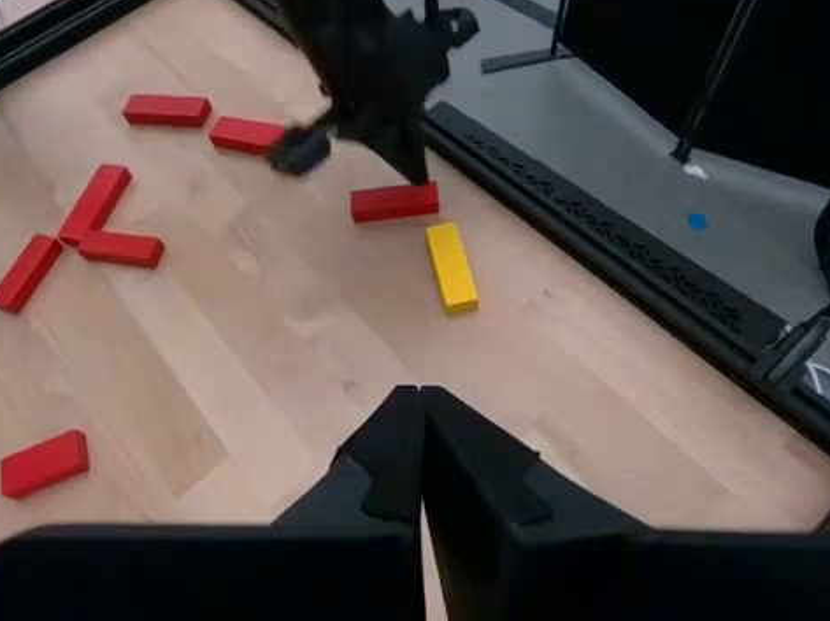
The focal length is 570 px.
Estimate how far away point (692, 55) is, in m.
1.347
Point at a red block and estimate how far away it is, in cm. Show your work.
Pixel: (393, 204)
Edges: (352, 207), (437, 197)
Size in pixels = sqrt((437 - 352)**2 + (207 - 197)**2) = 86 px
Physical size ~ 7.5 cm
Distance from the camera = focal length * physical size / size in pixels = 570 * 7.5 / 86 = 49.7 cm
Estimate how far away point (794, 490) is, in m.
0.357
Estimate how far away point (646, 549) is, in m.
0.036
